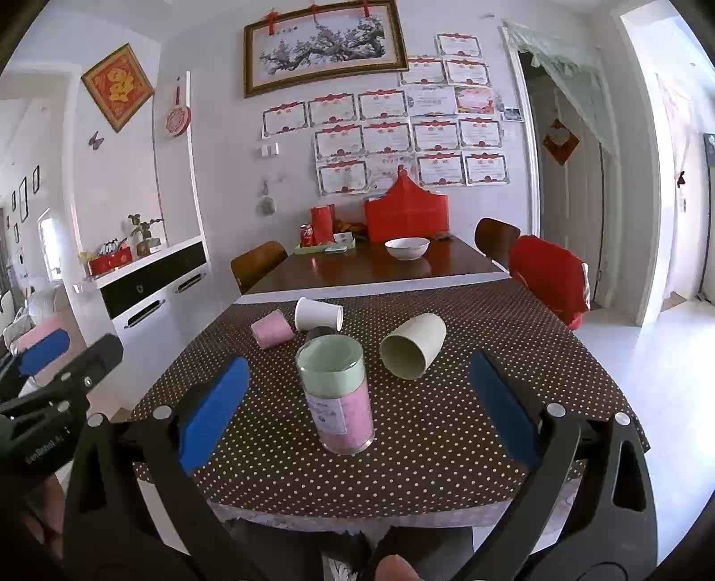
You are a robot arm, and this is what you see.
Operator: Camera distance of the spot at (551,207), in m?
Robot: 2.089
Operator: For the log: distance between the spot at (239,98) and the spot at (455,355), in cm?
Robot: 178.7
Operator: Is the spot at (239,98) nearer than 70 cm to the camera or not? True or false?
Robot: false
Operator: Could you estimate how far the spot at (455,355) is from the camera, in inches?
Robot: 17.2
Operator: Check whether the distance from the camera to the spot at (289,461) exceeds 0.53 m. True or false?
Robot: false
